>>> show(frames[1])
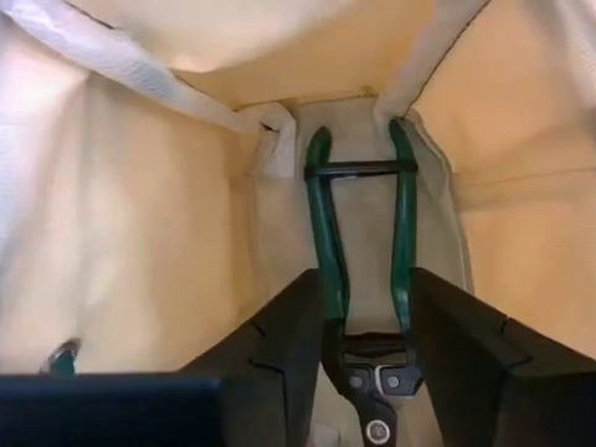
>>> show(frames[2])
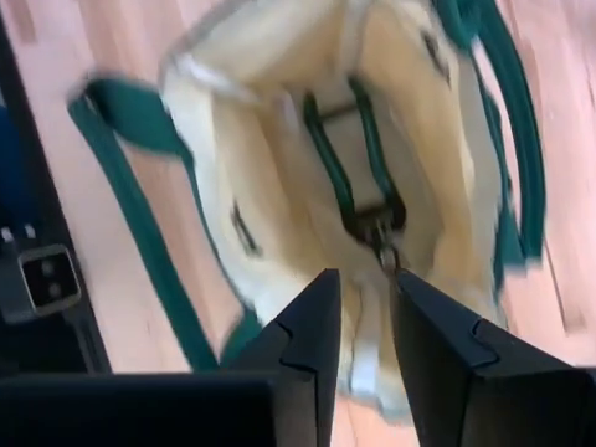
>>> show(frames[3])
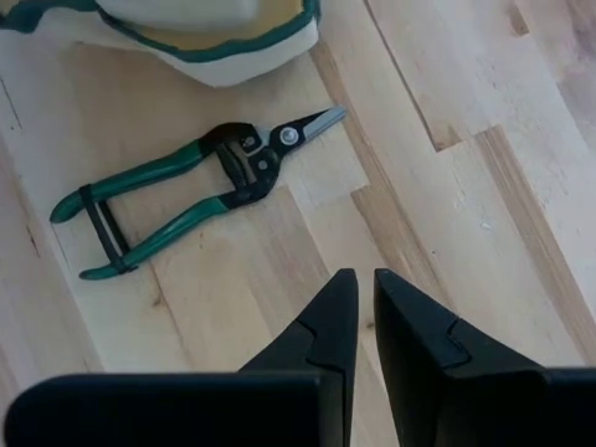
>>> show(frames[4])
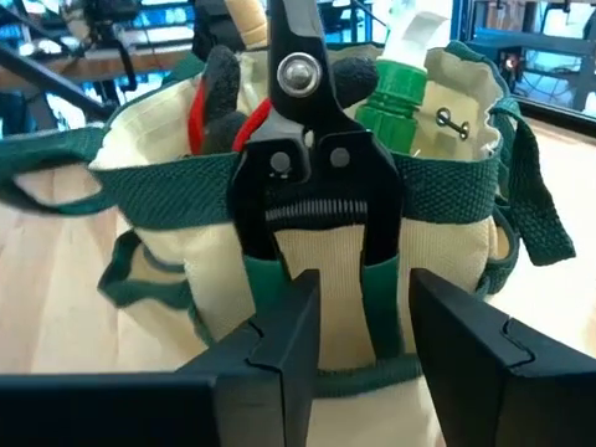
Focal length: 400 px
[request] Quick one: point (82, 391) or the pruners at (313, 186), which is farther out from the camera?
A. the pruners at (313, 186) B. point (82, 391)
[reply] A
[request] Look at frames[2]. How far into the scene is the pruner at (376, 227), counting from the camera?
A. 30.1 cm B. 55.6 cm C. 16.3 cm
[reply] A
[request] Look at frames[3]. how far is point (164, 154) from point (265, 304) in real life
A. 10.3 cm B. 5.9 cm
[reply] A
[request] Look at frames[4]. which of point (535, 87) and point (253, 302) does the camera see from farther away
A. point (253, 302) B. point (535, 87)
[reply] B
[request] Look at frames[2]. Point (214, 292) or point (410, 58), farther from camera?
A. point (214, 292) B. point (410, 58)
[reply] A
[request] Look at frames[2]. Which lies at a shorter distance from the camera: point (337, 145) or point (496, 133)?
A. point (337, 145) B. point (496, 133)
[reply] B
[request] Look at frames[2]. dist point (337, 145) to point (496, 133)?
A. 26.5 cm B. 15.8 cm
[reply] B
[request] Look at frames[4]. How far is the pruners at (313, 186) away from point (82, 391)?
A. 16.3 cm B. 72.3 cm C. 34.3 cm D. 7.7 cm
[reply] D
